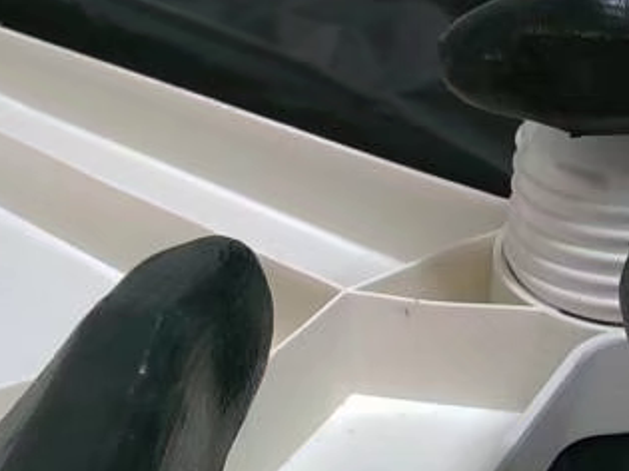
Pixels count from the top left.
Question: Check the photo: how much farther is the spot at [60, 282] than the spot at [382, 402] in centimetres?
Answer: 4.9

Question: In this picture, how far from the camera is the spot at [96, 428] in centimetres?
Answer: 6.3

Question: What's the distance to the spot at [158, 464] from the camera position in centimetres?
Answer: 6.5

Question: Length of the straight line joining the spot at [382, 402] and the spot at [158, 464] in centimetres?
Answer: 13.6

